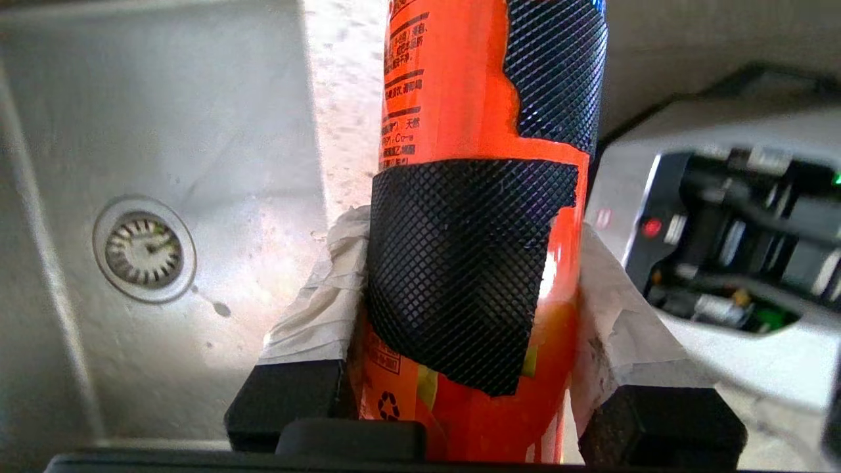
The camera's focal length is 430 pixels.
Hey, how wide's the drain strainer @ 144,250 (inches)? 4.2 inches, roughly.
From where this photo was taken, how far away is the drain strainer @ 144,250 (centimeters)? Looks like 44.2 centimeters.
